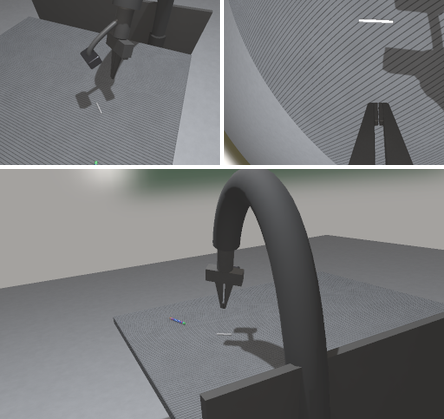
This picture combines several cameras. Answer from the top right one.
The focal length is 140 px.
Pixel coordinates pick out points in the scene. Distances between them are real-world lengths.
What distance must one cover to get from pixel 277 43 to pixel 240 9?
18.9cm

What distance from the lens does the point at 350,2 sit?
18.4 cm

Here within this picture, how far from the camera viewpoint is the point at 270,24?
0.859 feet

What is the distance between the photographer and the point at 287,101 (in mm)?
307

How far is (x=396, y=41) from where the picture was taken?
17.5 centimetres

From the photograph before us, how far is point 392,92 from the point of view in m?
0.202

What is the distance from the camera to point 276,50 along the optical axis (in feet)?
0.894

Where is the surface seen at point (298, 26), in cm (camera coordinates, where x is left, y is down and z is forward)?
(6.7, -9.6, 23.4)

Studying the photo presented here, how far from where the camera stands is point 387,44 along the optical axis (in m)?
0.182

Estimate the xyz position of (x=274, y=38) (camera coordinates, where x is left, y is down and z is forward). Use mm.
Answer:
(127, -85, 267)

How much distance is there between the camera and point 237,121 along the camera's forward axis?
2.193 meters

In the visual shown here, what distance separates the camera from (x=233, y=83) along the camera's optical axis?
1761 mm

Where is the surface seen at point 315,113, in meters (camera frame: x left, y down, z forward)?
(0.039, 0.061, 0.281)
